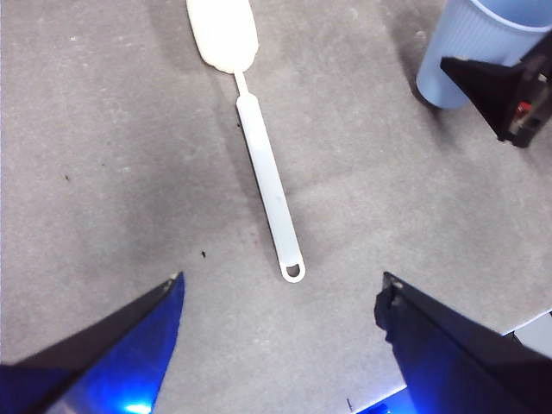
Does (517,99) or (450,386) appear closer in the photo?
(450,386)

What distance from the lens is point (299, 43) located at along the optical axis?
39.8 centimetres

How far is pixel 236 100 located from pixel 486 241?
0.26 m

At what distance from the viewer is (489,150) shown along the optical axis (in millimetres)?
394

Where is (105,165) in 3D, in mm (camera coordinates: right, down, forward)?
(-145, -35, 324)

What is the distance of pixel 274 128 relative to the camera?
361mm

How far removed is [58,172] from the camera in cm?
31.5

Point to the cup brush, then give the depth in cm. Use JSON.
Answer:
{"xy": [263, 172], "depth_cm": 33.1}

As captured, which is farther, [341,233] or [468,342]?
[341,233]

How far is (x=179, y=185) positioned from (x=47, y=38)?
0.603 ft

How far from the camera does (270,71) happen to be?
0.38 metres

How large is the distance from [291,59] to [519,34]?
0.639 ft

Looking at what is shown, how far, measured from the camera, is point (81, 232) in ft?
0.99

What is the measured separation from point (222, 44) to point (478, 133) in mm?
264

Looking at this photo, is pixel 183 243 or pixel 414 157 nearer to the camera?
pixel 183 243

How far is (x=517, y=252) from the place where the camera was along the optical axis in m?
0.36

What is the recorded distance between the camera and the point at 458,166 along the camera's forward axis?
0.38 meters

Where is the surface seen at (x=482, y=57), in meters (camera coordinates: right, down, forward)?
(0.156, -0.118, 0.308)
